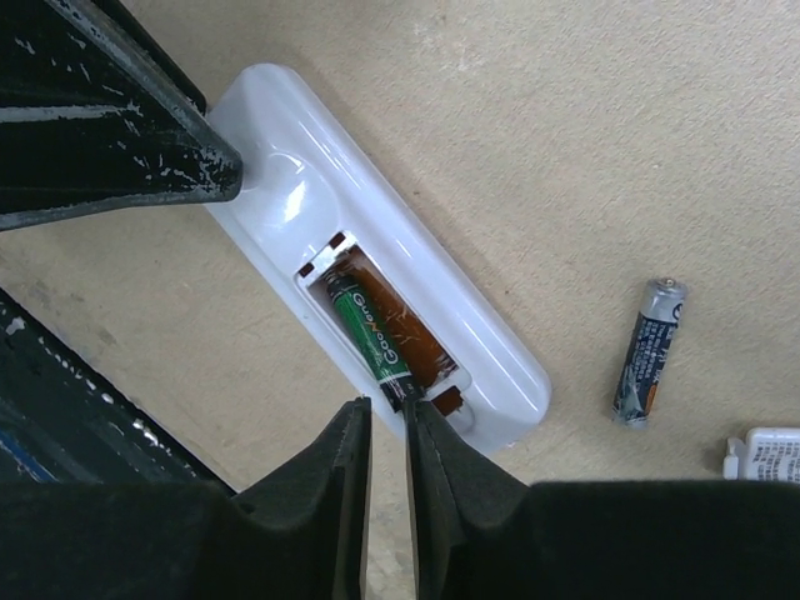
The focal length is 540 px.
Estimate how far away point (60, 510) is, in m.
0.033
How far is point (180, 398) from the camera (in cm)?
21.6
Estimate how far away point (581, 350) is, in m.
0.161
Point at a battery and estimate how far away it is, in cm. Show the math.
Location: (664, 290)
Endpoints: (628, 425), (669, 279)
Size in pixels = √((669 - 628)² + (425 - 279)²) = 152 px
Physical size ≈ 4.2 cm
Depth = focal length · physical size / size in pixels = 540 · 4.2 / 152 = 14.9 cm
